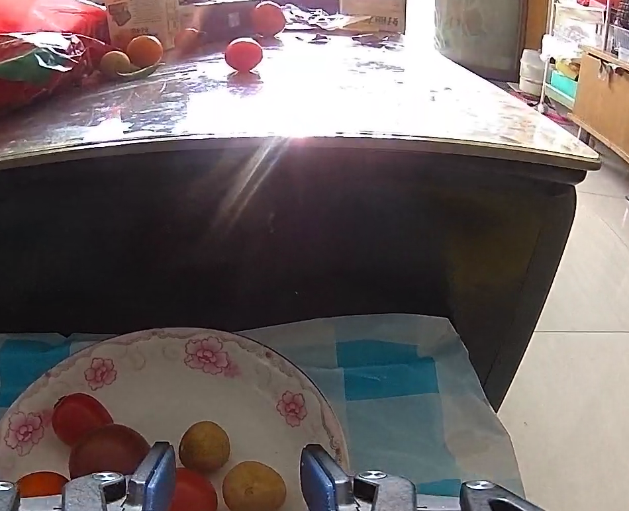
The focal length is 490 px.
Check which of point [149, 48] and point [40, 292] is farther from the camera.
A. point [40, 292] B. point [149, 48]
B
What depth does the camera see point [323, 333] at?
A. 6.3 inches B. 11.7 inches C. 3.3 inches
B
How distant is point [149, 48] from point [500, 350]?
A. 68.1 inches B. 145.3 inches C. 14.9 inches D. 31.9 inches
C
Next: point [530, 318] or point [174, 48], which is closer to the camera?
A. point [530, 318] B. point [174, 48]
A
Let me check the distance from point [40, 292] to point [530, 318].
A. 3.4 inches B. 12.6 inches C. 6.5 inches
B
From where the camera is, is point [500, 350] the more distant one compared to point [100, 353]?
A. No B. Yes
B
